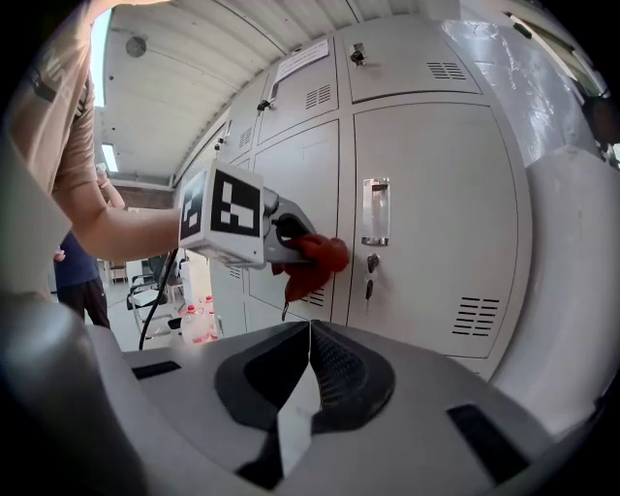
Checking: how far is the spot at [316, 250] from the locker door near [435, 193]?
[A] 4.4 cm [B] 19.1 cm [C] 9.2 cm
-> [B]
Which one is more distant from the lens: the locker door near [435, 193] or the spot at [387, 139]?
[A] the spot at [387, 139] [B] the locker door near [435, 193]
-> [A]
Estimate depth: the spot at [246, 235].
[A] 20.8 cm [B] 12.2 cm [C] 7.2 cm
-> [B]
So how far away from us is the spot at [346, 201] in this picture?
[A] 23.8 cm [B] 6.9 cm [C] 12.8 cm
-> [A]
Tell me the distance from the camera to the spot at [269, 223].
[A] 17.6 cm [B] 35.6 cm [C] 8.7 cm
-> [A]
how far the spot at [189, 153] from the spot at [269, 223]
[A] 86.6 cm [B] 174.0 cm [C] 349.5 cm [D] 43.1 cm
-> [C]
